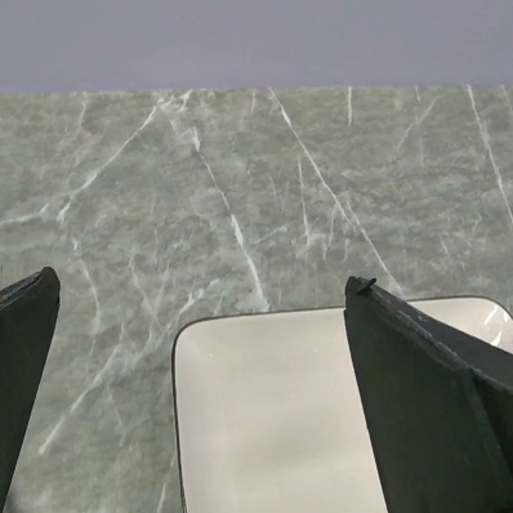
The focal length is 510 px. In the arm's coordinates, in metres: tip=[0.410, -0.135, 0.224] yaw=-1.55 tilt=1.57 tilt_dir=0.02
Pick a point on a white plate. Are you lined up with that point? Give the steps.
White plate: at (275, 442)
Going straight down, the gripper lands at: (171, 467)
Error right in the picture ≈ 0.063 m
Error up in the picture ≈ 0.014 m
Picture right, in the arm's axes = (cos(yaw), sin(yaw)) = (cos(-1.55), sin(-1.55)) = (0.021, -1.000)
Picture up, in the arm's axes = (-sin(yaw), cos(yaw)) = (1.000, 0.021)
Move = error right × picture right + error up × picture up = 0.063 × (0.021, -1.000) + 0.014 × (1.000, 0.021) = (0.015, -0.063) m
New position = tip + move = (0.410, -0.135) + (0.015, -0.063) = (0.425, -0.198) m
Distance to move = √(0.015² + (-0.063)²) = 0.065 m
Lined up (within 0.02 m)? 0.065 ≥ 0.02, so no
